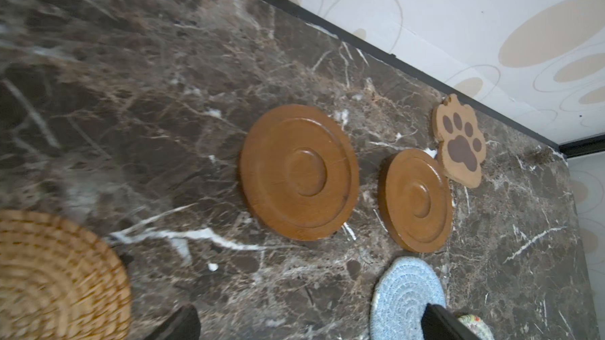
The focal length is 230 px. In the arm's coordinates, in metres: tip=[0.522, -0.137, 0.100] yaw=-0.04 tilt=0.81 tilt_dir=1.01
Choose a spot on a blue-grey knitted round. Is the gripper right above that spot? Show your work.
Blue-grey knitted round: pixel (409, 287)
Where the gripper would land: (256, 287)
Error right in the image: about 0.156 m
Error up in the image: about -0.012 m
Image right, in the arm's axes = (cos(yaw), sin(yaw)) = (cos(-0.04), sin(-0.04)) = (0.999, -0.040)
Image up, in the arm's axes = (-sin(yaw), cos(yaw)) = (0.040, 0.999)
Move = error right * image right + error up * image up = 0.156 * (0.999, -0.040) + (-0.012) * (0.040, 0.999) = (0.155, -0.018) m
New position = tip + move = (0.522, -0.137) + (0.155, -0.018) = (0.677, -0.155) m
Length of the move = sqrt(0.155^2 + (-0.018)^2) = 0.156 m
Lined up (within 0.02 m)? 0.156 >= 0.02, so no
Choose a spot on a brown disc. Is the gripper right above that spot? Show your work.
Brown disc: pixel (299, 168)
Where the gripper would land: (256, 287)
Error right in the image: about 0.031 m
Error up in the image: about 0.088 m
Image right, in the arm's axes = (cos(yaw), sin(yaw)) = (cos(-0.04), sin(-0.04)) = (0.999, -0.040)
Image up, in the arm's axes = (-sin(yaw), cos(yaw)) = (0.040, 0.999)
Move = error right * image right + error up * image up = 0.031 * (0.999, -0.040) + 0.088 * (0.040, 0.999) = (0.034, 0.087) m
New position = tip + move = (0.522, -0.137) + (0.034, 0.087) = (0.556, -0.050) m
Length of the move = sqrt(0.034^2 + 0.087^2) = 0.093 m
Lined up (within 0.02 m)? 0.093 >= 0.02, so no
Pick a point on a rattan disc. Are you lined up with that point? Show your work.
Rattan disc: pixel (59, 278)
Where the gripper would land: (256, 287)
Error right in the image: about -0.106 m
Error up in the image: about 0.014 m
Image right, in the arm's axes = (cos(yaw), sin(yaw)) = (cos(-0.04), sin(-0.04)) = (0.999, -0.040)
Image up, in the arm's axes = (-sin(yaw), cos(yaw)) = (0.040, 0.999)
Move = error right * image right + error up * image up = -0.106 * (0.999, -0.040) + 0.014 * (0.040, 0.999) = (-0.105, 0.018) m
New position = tip + move = (0.522, -0.137) + (-0.105, 0.018) = (0.417, -0.119) m
Length of the move = sqrt((-0.105)^2 + 0.018^2) = 0.107 m
Lined up (within 0.02 m)? 0.107 >= 0.02, so no
